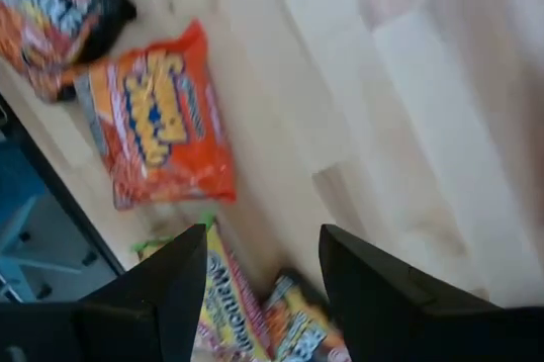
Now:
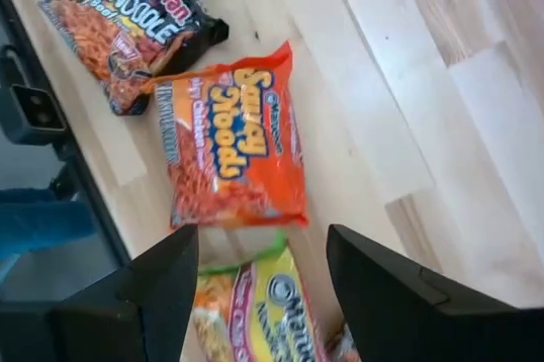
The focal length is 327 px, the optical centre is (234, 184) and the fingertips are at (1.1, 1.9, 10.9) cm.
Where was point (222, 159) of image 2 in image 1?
[146, 148]
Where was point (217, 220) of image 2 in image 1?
[153, 201]
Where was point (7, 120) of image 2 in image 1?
out of view
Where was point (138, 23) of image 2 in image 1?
[41, 10]
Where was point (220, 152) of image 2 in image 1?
[143, 141]
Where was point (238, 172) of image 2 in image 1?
[162, 159]
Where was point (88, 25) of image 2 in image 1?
out of view
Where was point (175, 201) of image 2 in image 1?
[113, 188]
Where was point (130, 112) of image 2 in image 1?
[60, 100]
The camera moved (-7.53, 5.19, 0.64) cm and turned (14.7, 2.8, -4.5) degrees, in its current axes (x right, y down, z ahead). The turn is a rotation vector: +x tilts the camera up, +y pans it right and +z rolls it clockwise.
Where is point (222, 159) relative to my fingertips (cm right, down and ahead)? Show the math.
Same point in image 1: (146, 148)
Lens distortion: small
With the camera's turn undone = (146, 148) rotated by (-14.7, -2.8, 4.5) degrees = (128, 225)
Parallax in x = 128 - 222 = -94 px
Pixels from centre = 128 - 234 = -106 px
Depth = (focal length * move right - pixels from centre * move ahead) / parallax = (327 * (-7.53) - (-106) * 0.64) / (-94) = (-2462.31 - (-67.84)) / (-94) = -2394.47 / (-94) = 25.5 cm
Right of the camera = (x - centre x) * depth / focal length = (222 - 234) * 25.5 / 327 = -0.9 cm
Down from the camera = (y - centre y) * depth / focal length = (159 - 184) * 25.5 / 327 = -1.9 cm
From the fingertips = (right, down, depth) - fingertips = (-0.9, -1.9, 25.5) - (1.1, 1.9, 10.9) = (-2.0, -3.8, 14.6) cm
Is that point where the fingertips would close? no
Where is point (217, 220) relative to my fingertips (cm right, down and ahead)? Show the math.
Same point in image 1: (153, 201)
Lens distortion: small
With the camera's turn undone = (153, 201) rotated by (-14.7, -2.8, 4.5) degrees = (127, 281)
Parallax in x = 127 - 217 = -90 px
Pixels from centre = 127 - 234 = -107 px
Depth = (focal length * move right - pixels from centre * move ahead) / parallax = (327 * (-7.53) - (-107) * 0.64) / (-90) = (-2462.31 - (-68.48)) / (-90) = -2393.83 / (-90) = 26.6 cm
Right of the camera = (x - centre x) * depth / focal length = (217 - 234) * 26.6 / 327 = -1.4 cm
Down from the camera = (y - centre y) * depth / focal length = (220 - 184) * 26.6 / 327 = 2.9 cm
From the fingertips = (right, down, depth) - fingertips = (-1.4, 2.9, 26.6) - (1.1, 1.9, 10.9) = (-2.5, 1.0, 15.7) cm
Is that point where the fingertips would close? no
